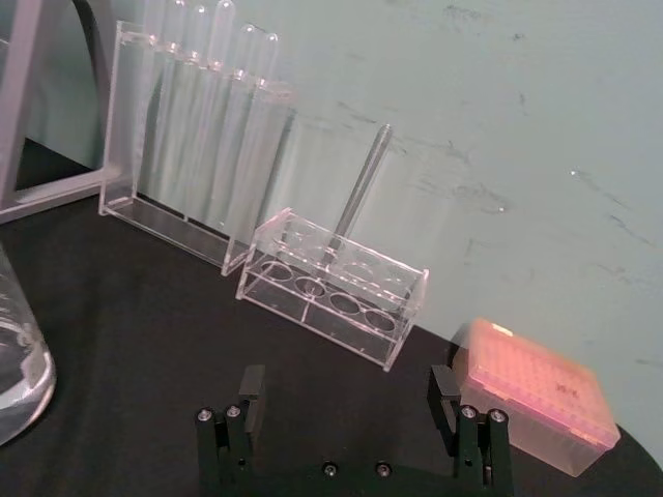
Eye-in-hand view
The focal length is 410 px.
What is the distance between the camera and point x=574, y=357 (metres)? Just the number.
0.397
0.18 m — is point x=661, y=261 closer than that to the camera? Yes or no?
no
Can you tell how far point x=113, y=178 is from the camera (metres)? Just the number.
0.413
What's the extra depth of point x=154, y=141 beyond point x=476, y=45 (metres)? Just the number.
0.113
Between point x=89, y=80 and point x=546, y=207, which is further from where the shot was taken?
point x=89, y=80
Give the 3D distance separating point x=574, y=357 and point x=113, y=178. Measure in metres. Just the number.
0.494
